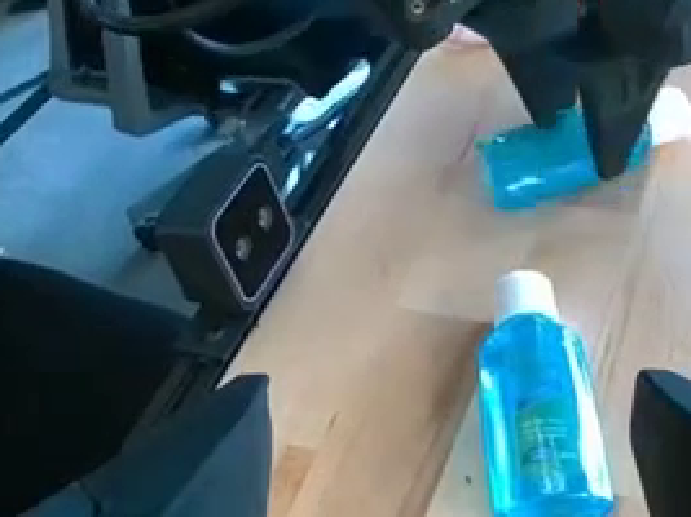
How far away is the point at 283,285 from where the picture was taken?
34.8 centimetres

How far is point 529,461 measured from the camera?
0.249 meters

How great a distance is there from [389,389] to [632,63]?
14.5 centimetres

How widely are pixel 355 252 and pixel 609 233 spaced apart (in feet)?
0.341

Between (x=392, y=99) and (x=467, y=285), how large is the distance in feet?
0.447

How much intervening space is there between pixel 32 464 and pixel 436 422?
42.6 centimetres

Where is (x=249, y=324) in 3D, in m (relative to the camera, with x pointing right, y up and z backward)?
(-0.037, -0.026, -0.333)

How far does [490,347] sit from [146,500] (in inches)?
8.79

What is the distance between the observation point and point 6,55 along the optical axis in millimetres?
2361

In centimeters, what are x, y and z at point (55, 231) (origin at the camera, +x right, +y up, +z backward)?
(-59.1, 5.6, -174.9)

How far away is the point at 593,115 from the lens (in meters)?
0.310

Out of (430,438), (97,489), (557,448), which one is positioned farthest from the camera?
(430,438)

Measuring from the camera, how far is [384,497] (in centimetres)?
27.1

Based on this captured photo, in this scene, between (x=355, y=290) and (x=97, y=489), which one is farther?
(x=355, y=290)

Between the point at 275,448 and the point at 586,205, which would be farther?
the point at 586,205

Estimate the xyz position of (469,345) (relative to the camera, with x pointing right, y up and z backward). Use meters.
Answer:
(0.046, -0.032, -0.308)

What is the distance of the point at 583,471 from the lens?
0.242m

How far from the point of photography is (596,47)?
0.980 ft

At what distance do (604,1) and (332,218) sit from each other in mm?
150

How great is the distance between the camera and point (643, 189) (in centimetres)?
34.6

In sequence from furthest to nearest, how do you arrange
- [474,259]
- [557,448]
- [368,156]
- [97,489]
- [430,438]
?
[368,156]
[474,259]
[430,438]
[557,448]
[97,489]

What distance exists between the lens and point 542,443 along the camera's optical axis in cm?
25.1
